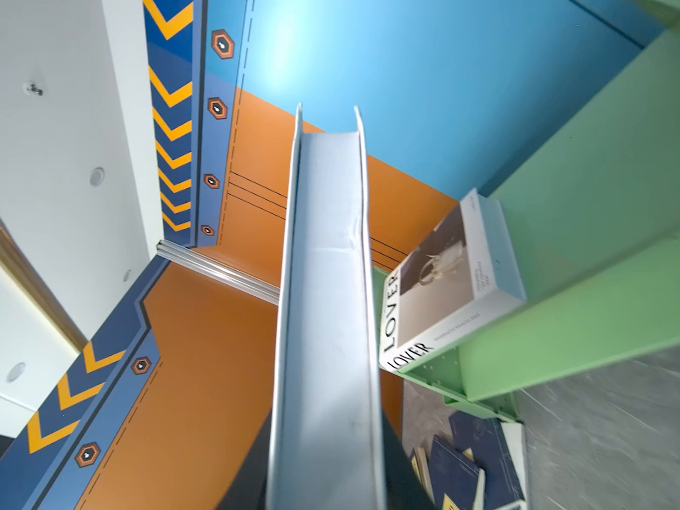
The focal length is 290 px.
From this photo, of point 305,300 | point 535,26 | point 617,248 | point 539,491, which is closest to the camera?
point 305,300

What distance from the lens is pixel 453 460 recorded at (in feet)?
2.18

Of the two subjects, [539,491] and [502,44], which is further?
[539,491]

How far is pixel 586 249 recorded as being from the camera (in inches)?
11.44

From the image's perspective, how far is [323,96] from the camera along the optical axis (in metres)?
0.53

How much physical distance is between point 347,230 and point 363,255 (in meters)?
0.01

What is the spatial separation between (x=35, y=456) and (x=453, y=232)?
0.96 m

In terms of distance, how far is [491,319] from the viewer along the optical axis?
0.36 meters

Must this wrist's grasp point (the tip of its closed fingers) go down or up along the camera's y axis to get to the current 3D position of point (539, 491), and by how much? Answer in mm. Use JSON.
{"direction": "down", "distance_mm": 323}

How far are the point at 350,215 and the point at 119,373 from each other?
0.92 meters

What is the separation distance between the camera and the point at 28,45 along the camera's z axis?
1.20 metres

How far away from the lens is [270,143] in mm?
621

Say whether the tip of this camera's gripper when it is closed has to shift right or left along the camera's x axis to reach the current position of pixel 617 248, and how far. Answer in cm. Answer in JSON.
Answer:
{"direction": "right", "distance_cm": 25.0}

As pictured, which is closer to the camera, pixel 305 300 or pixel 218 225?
pixel 305 300

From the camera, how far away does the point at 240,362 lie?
0.88 m

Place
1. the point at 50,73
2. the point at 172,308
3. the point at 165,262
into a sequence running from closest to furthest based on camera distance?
the point at 172,308 → the point at 165,262 → the point at 50,73

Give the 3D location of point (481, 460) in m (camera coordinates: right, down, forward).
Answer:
(0.285, 0.390, 0.608)

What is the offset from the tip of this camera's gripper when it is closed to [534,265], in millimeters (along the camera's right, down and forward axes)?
(226, -37, 243)

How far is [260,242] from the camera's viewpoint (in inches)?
34.20

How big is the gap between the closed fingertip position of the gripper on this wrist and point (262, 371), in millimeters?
881

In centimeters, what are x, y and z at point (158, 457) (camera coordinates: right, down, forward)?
(-44.9, 46.6, 69.2)

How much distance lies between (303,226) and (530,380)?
0.51 metres

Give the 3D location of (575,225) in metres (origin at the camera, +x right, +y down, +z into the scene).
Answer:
(0.244, -0.029, 0.311)

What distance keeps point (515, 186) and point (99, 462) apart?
99.6cm

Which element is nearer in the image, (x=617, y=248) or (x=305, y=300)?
(x=305, y=300)

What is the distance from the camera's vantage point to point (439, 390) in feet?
1.79

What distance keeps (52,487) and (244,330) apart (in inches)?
20.16
